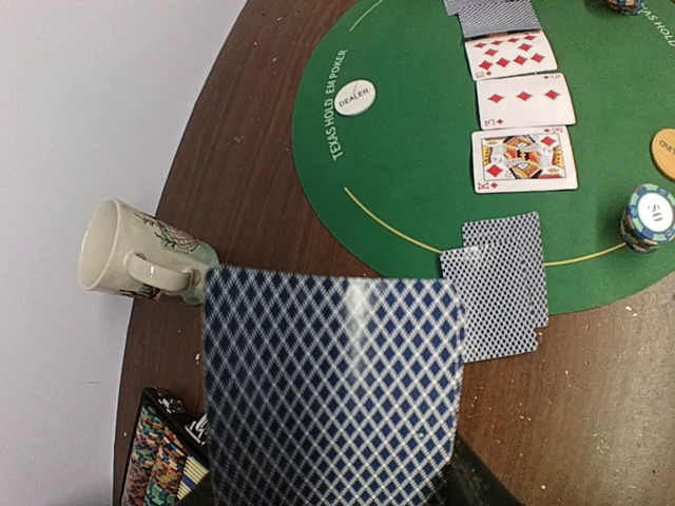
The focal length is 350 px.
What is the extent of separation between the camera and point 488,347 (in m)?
0.235

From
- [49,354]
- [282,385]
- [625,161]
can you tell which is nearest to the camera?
[282,385]

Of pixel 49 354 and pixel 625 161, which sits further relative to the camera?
pixel 49 354

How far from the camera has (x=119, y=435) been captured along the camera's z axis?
41.4 cm

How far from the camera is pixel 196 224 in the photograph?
42.3cm

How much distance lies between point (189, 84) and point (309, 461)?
0.611 m

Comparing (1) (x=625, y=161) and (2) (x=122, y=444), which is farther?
(2) (x=122, y=444)

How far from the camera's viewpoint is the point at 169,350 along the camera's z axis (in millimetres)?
393

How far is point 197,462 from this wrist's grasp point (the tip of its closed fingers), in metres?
0.293

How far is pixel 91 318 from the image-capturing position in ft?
1.337

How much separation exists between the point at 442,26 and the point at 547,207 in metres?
0.243

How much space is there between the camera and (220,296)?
0.068 meters

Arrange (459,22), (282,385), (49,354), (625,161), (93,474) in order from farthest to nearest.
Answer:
(93,474), (49,354), (459,22), (625,161), (282,385)

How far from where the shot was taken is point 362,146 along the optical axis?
33.3 centimetres

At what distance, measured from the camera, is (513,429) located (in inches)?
8.52

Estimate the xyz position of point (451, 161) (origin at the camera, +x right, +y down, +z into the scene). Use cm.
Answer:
(8.9, -8.7, 28.7)

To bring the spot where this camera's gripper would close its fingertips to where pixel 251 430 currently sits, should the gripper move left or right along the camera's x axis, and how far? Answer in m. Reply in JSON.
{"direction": "left", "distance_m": 0.021}

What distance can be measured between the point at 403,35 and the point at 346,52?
0.241 ft

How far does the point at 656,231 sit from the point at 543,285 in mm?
91

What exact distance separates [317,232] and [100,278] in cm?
20.5

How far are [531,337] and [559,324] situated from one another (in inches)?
0.97

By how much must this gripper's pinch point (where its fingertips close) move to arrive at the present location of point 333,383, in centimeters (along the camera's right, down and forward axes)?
(-0.4, -2.8, -2.4)

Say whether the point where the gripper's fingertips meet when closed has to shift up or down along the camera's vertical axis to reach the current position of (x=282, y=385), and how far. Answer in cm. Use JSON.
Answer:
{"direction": "up", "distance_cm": 2.7}

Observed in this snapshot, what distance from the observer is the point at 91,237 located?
0.992 ft

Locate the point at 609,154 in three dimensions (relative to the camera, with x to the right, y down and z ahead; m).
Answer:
(0.211, -0.088, 0.224)

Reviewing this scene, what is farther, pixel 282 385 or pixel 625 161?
pixel 625 161

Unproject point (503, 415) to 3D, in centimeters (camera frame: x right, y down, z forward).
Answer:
(11.2, 11.0, 22.2)
